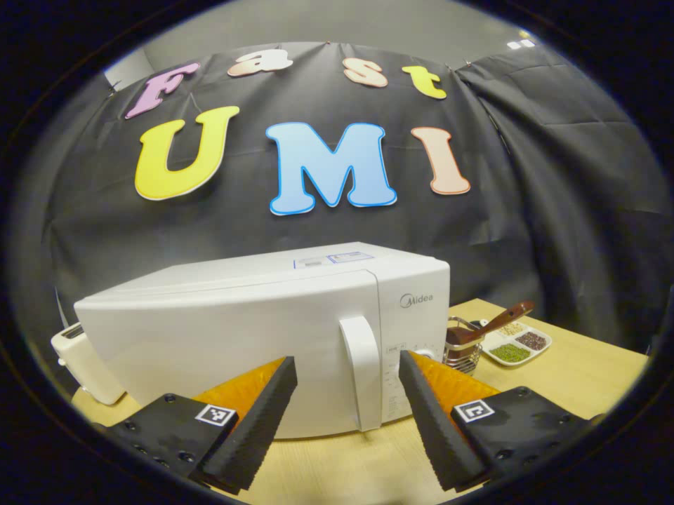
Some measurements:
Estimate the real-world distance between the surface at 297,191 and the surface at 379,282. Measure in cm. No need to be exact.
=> 46cm
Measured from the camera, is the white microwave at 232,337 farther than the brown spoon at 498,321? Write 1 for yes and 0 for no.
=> 0
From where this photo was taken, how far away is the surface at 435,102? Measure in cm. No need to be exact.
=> 68cm
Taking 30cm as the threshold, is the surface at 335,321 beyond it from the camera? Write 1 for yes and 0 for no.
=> 0
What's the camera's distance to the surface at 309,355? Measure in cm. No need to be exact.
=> 16cm
